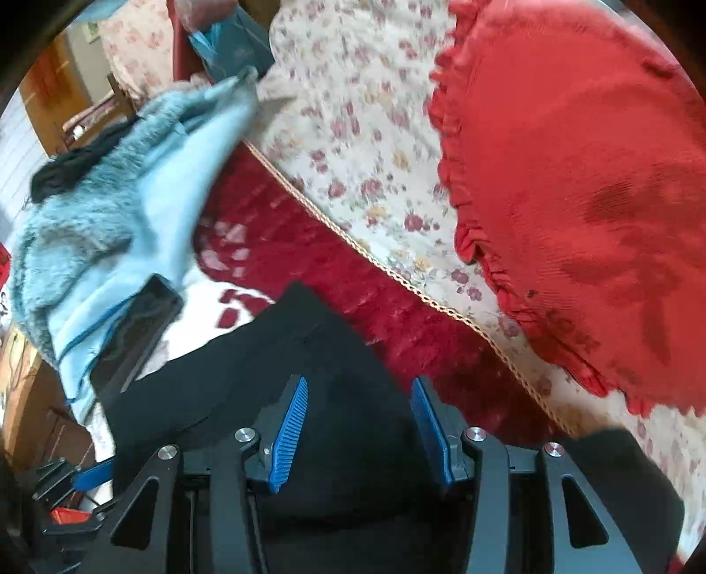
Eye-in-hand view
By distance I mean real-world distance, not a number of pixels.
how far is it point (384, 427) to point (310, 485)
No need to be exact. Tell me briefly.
Best guess: 52 mm.
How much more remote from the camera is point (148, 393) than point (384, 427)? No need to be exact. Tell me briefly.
26 mm farther.
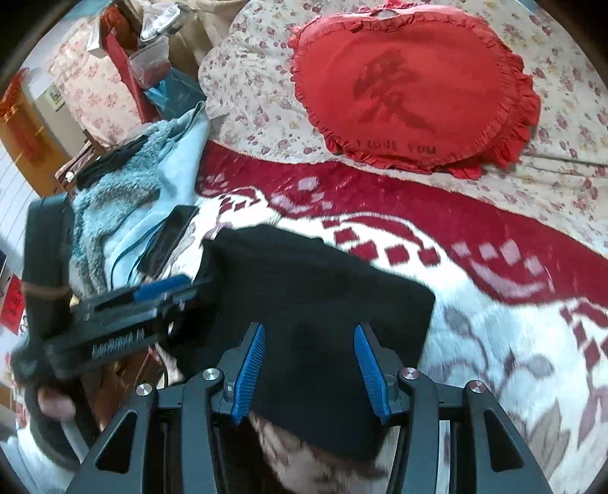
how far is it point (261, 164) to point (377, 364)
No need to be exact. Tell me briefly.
Best guess: 458 mm.
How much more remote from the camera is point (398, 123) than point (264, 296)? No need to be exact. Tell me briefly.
104 mm farther.
